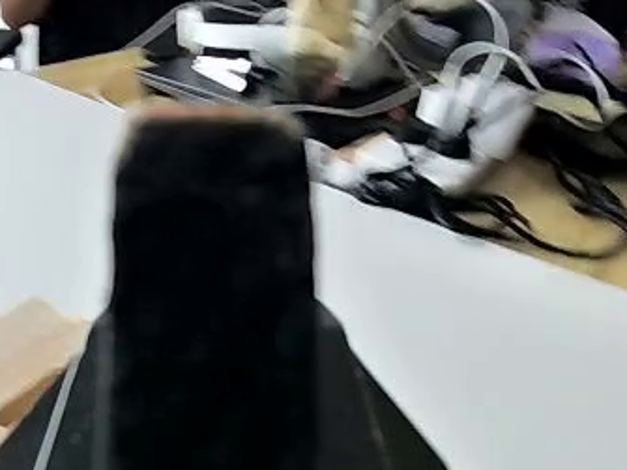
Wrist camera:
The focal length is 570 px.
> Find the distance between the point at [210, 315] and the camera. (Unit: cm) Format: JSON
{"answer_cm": 6.1}
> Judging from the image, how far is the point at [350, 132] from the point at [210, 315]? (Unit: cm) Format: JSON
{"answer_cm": 55.2}
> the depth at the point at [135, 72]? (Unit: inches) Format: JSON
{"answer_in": 27.8}
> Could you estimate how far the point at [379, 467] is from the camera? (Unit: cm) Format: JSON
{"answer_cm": 6.6}
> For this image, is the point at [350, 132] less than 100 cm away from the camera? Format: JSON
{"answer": true}
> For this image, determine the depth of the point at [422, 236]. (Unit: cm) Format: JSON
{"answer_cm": 46.0}
